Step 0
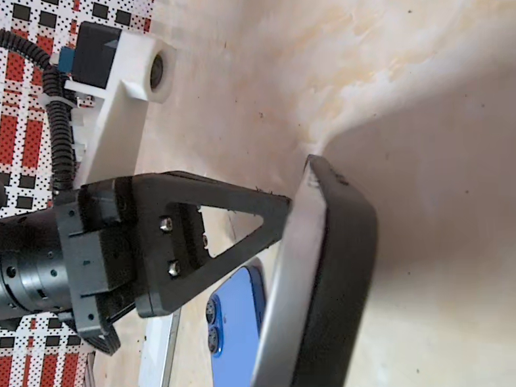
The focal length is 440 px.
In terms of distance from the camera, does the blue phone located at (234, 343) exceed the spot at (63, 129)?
yes
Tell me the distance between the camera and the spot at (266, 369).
8.0 cm
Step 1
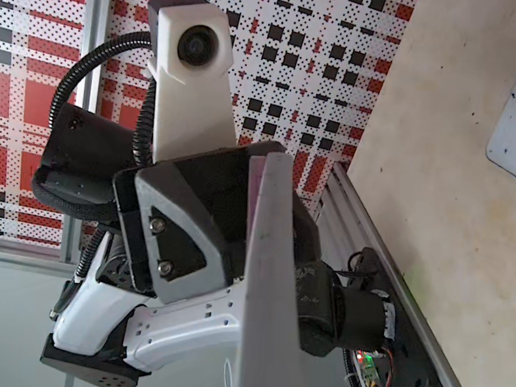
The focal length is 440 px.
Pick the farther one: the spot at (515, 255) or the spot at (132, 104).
the spot at (132, 104)
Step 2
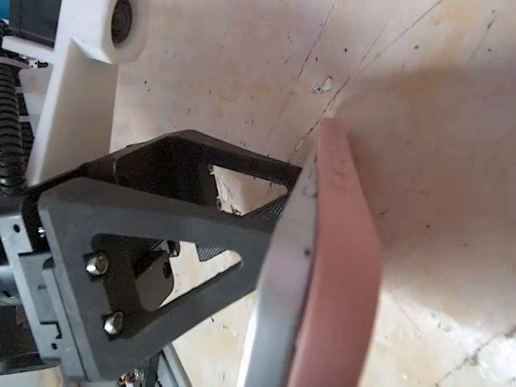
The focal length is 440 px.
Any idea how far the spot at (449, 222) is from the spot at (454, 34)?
6.2 cm
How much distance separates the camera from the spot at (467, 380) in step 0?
14.5 cm
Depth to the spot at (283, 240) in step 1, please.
10.7 cm
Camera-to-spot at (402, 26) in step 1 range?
67.3 cm
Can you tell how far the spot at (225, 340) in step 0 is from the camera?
28.8 cm
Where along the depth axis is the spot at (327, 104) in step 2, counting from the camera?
21.1 cm
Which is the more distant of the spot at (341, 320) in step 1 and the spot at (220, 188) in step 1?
the spot at (341, 320) in step 1
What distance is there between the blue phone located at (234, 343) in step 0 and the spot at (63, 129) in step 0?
15.4 cm
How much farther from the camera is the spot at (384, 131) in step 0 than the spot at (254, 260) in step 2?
4.1 cm
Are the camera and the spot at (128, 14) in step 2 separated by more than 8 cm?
yes
